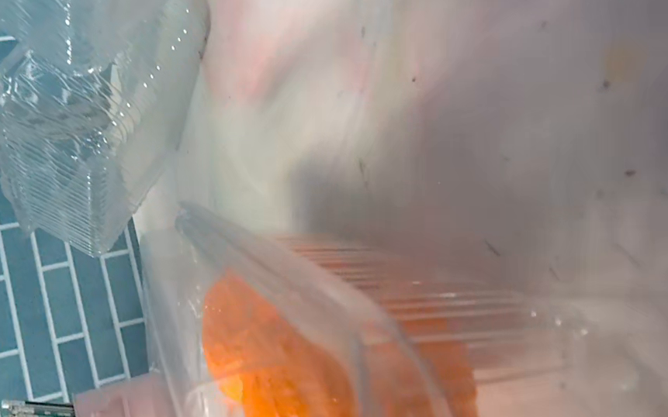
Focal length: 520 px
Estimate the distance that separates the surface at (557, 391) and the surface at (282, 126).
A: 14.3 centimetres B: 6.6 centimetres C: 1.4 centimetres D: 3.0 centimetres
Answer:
A
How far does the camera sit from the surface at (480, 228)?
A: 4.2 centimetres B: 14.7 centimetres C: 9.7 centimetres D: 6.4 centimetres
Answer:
B
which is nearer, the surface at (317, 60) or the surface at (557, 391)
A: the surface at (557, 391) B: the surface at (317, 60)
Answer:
A
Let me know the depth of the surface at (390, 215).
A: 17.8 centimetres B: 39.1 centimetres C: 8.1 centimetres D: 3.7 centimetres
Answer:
A
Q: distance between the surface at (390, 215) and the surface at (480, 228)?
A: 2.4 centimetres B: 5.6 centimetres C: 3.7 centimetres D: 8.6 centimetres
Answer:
C
